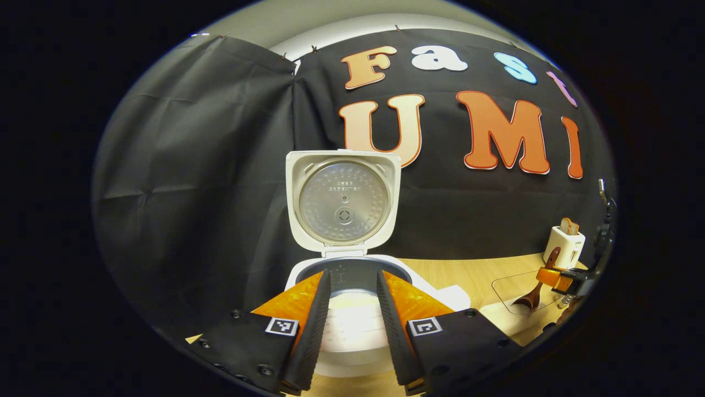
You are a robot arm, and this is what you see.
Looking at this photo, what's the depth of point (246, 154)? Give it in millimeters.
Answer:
610 millimeters.
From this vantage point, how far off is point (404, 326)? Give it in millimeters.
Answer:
69 millimeters.
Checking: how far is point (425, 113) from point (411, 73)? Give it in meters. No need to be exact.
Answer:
0.23 meters.
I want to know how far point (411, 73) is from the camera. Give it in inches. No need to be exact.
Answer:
19 inches.
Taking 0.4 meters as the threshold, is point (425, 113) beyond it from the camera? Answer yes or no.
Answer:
Yes.
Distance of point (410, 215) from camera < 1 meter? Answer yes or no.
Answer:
Yes.
